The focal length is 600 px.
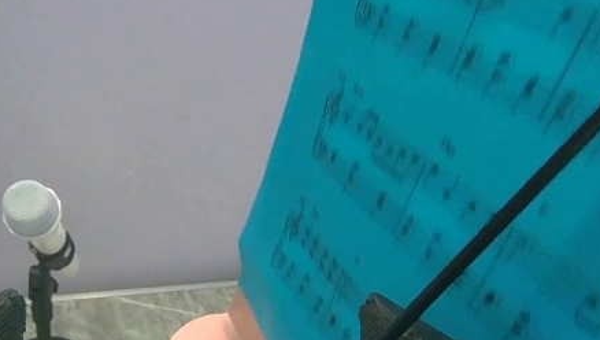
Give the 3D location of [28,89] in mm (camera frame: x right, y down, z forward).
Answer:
(-293, -87, 615)

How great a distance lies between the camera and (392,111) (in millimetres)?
158

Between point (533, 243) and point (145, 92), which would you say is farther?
point (145, 92)

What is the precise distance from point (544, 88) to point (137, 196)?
0.679 m

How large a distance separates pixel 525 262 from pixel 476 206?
0.70 inches

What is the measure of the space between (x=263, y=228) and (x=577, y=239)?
112 mm

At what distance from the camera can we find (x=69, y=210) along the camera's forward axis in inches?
28.47

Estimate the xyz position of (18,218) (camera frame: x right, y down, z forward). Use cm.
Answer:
(-23.4, 3.9, 46.4)

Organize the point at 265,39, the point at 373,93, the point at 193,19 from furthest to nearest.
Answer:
the point at 265,39, the point at 193,19, the point at 373,93

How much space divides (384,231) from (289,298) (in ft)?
0.164

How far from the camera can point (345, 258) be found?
171mm

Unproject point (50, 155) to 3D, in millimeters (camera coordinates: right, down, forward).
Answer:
(-293, -18, 667)

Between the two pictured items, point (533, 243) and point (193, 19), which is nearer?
point (533, 243)

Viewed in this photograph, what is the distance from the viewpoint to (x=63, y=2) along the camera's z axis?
0.578m

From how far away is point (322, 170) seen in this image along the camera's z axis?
0.181m

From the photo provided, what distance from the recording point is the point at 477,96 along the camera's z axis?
13.8 centimetres

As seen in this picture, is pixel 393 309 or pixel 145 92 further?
pixel 145 92

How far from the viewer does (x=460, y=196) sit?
0.457ft

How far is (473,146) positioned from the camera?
0.453 feet

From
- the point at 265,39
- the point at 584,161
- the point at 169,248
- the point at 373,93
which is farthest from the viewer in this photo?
the point at 169,248

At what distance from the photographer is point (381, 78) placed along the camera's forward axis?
16.2 centimetres
